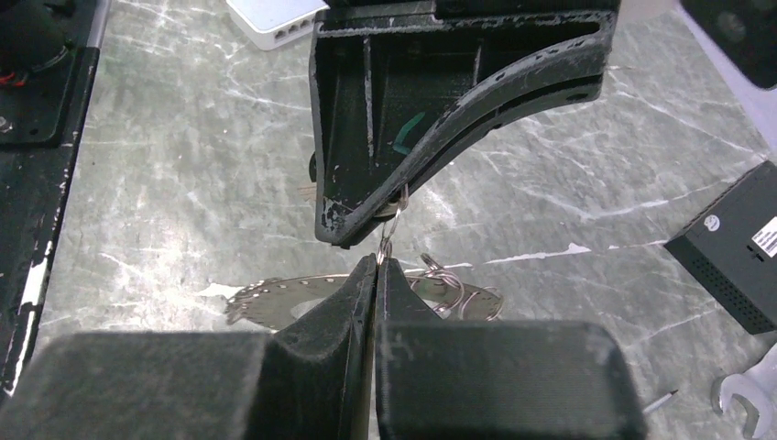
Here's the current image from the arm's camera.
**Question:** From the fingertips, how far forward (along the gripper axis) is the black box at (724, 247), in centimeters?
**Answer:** I'd say 12.4 cm.

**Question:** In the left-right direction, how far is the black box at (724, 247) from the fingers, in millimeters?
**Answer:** Best guess: 296 mm right.

